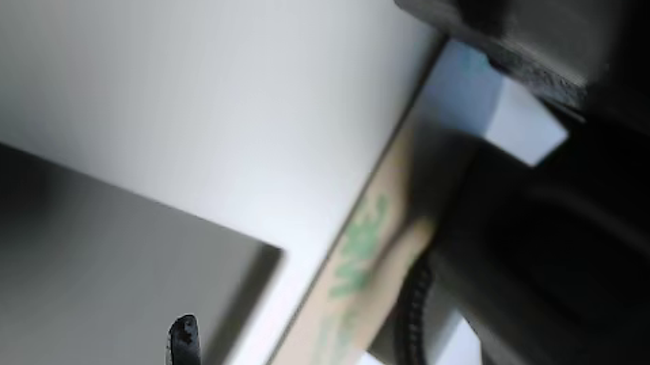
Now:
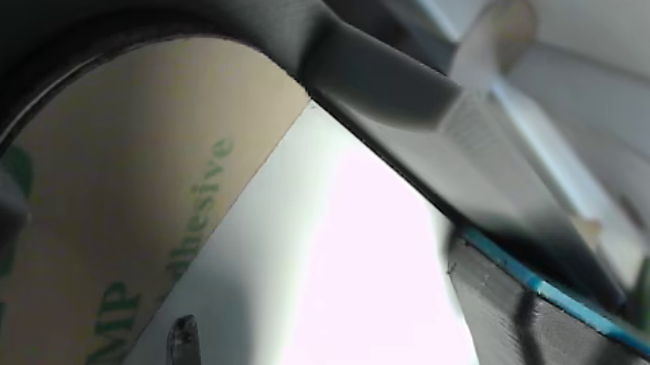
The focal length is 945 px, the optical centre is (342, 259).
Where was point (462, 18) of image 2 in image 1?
out of view
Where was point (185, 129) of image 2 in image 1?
out of view
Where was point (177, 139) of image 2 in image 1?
out of view
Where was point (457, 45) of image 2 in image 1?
out of view
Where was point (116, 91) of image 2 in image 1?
out of view
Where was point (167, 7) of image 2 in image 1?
out of view
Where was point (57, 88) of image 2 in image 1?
out of view
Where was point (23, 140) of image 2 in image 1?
out of view
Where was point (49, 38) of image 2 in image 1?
out of view
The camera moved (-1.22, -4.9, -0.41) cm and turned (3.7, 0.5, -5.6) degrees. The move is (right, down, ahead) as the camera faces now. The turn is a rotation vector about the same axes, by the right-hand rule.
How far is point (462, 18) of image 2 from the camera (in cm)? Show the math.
In image 1: out of view, so can't triangulate
Depth: about 28.8 cm
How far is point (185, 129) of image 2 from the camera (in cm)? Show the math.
In image 1: out of view, so can't triangulate
Depth: about 9.6 cm
